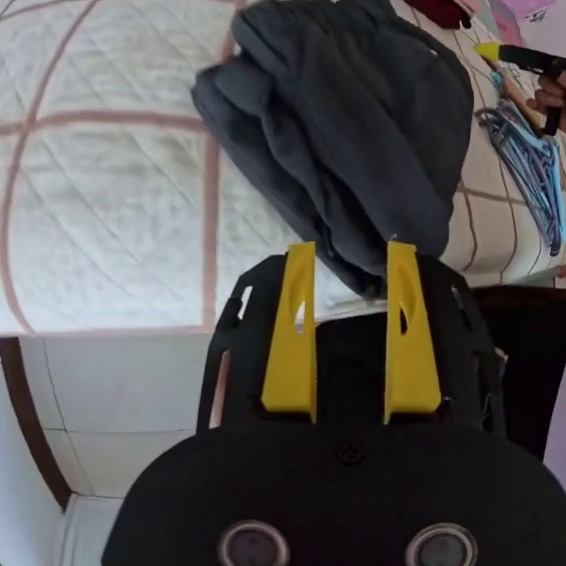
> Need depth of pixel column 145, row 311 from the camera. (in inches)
9.6 inches
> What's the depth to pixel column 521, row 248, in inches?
17.6 inches
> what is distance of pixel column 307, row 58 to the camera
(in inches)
6.9 inches
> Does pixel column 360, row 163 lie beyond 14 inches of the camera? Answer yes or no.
no
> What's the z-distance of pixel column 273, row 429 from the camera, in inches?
2.3 inches
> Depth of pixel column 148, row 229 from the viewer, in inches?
8.5 inches
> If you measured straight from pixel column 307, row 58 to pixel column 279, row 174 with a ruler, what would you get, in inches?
4.3 inches
